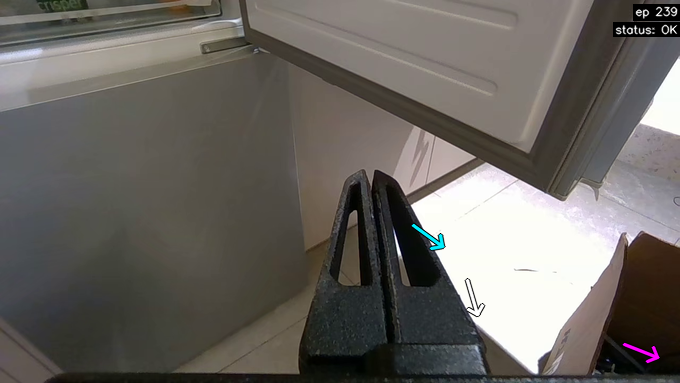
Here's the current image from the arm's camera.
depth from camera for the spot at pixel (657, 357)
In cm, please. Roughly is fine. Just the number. 73
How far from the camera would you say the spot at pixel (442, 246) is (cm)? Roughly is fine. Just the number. 120
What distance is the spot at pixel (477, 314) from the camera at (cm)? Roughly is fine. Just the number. 97
